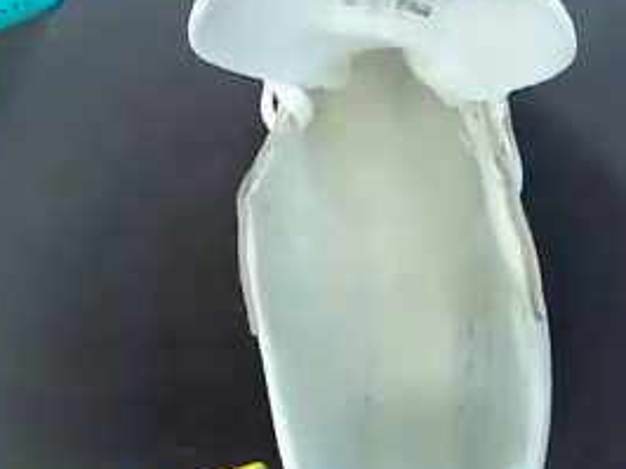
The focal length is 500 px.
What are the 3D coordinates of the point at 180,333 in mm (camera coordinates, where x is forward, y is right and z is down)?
(242, -68, 47)

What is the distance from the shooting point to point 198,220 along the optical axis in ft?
0.843

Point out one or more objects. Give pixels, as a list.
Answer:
- shoe [396,324]

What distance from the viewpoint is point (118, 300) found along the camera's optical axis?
0.253 m

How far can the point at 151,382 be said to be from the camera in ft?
0.780

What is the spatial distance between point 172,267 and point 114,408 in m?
0.080

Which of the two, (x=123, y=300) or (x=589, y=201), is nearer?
(x=589, y=201)

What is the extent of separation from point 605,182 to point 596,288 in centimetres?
5.8

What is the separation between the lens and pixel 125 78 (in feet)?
0.973

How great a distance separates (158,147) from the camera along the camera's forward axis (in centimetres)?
27.5

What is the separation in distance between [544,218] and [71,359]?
0.263 meters

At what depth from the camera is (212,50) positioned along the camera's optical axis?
0.335 ft

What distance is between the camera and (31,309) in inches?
10.39

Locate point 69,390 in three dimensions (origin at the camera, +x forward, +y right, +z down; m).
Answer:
(0.246, -0.141, 0.079)

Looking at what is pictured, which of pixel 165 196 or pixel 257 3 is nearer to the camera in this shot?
pixel 257 3

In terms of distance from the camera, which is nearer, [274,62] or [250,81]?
[274,62]

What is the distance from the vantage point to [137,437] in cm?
23.2

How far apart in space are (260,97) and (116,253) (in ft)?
0.375
